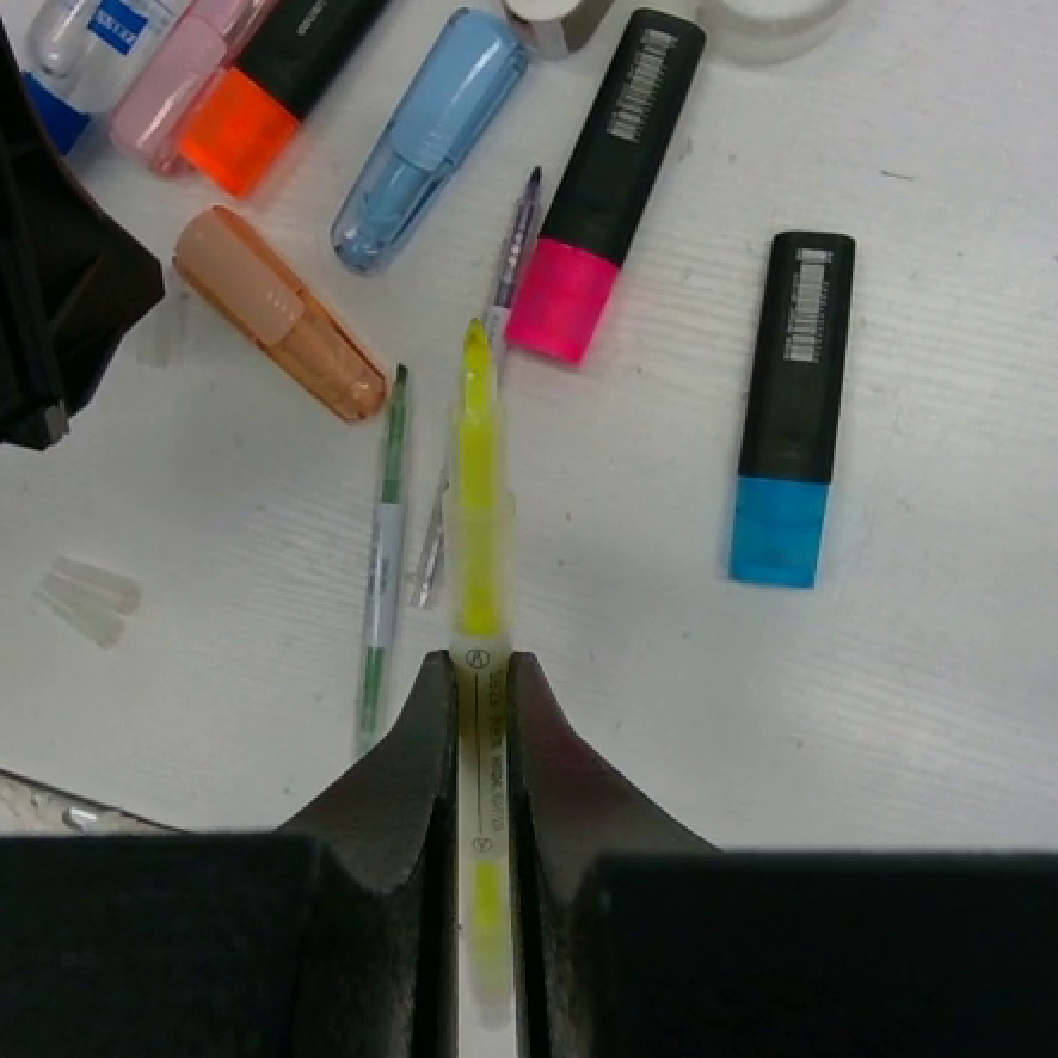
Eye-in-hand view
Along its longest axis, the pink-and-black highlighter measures 10.5 centimetres.
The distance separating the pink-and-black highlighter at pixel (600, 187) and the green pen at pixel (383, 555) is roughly 13.3 centimetres.
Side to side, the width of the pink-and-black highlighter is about 2.6 centimetres.
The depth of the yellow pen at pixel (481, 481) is 13.0 centimetres.
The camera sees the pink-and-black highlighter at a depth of 27.7 centimetres.
